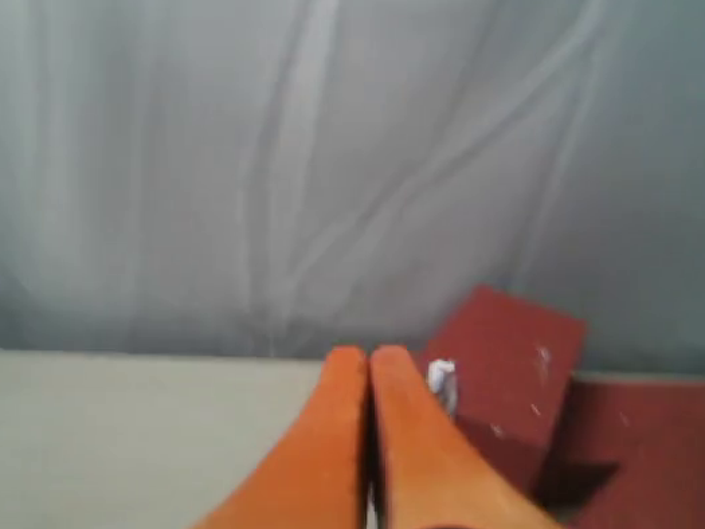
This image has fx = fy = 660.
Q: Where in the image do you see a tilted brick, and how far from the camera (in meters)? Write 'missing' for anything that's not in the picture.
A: column 505, row 367, 0.550 m
